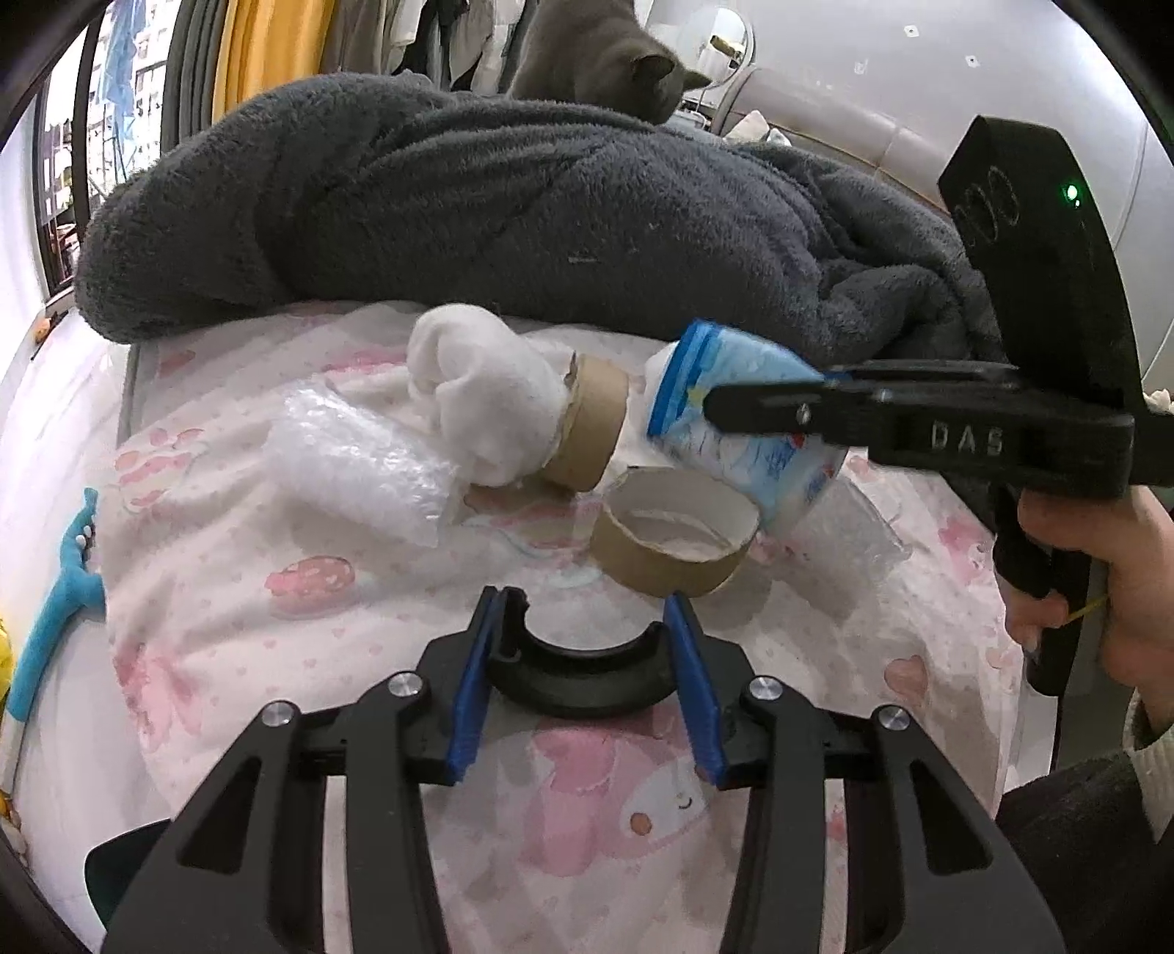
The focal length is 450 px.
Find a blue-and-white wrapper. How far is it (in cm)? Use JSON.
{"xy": [748, 462], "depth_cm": 15.4}
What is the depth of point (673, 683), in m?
0.104
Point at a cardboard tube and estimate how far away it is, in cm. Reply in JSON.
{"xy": [591, 433], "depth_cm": 14.6}
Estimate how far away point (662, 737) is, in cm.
10.7
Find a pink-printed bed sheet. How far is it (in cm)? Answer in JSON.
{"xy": [243, 660], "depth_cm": 9.3}
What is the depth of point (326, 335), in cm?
19.7
